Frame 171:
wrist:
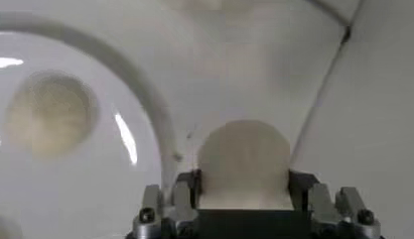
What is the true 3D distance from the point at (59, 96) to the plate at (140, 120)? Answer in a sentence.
The plate at (140, 120) lies at a distance from the point at (59, 96) of about 3.9 in.
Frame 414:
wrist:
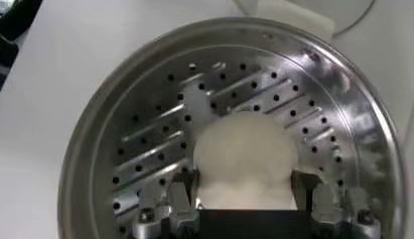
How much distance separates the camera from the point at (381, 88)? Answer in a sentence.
The z-distance from the camera to the point at (381, 88) is 20.3 in.
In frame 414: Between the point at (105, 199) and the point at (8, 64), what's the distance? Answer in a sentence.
The direct distance between the point at (105, 199) and the point at (8, 64) works out to 31.3 in.
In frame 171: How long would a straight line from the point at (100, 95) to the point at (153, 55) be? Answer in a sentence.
The straight-line distance between the point at (100, 95) and the point at (153, 55) is 3.5 in.
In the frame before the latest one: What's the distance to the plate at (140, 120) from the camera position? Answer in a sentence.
In camera coordinates, the plate at (140, 120) has a depth of 17.1 in.
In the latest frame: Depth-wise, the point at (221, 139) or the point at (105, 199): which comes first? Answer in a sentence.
Out of the point at (221, 139) and the point at (105, 199), closest to the camera is the point at (221, 139).
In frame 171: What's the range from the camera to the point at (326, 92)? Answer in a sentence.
The point at (326, 92) appears at a camera distance of 20.9 in.
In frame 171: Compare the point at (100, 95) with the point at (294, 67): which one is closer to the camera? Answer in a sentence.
Comparing how far the point at (100, 95) and the point at (294, 67) are from the camera, the nearer is the point at (100, 95).
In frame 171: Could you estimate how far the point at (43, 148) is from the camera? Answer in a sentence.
The point at (43, 148) has a depth from the camera of 15.7 in.
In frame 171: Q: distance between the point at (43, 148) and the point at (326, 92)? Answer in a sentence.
distance from the point at (43, 148) to the point at (326, 92) is roughly 16.4 in
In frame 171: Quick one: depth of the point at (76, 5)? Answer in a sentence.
The camera sees the point at (76, 5) at a depth of 15.9 in.
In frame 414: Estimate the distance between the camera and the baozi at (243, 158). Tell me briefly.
The baozi at (243, 158) is at a depth of 9.3 in.
